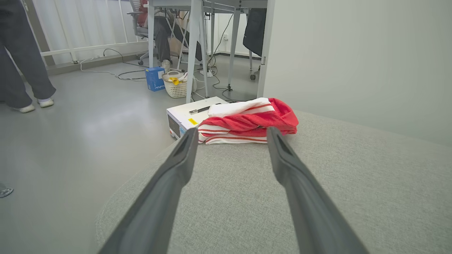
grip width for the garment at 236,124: 0.08 m.
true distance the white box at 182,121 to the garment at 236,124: 0.50 m.
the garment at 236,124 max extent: 0.17 m.
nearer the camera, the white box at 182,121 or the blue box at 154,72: The white box.
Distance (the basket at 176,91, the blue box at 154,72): 0.29 m.
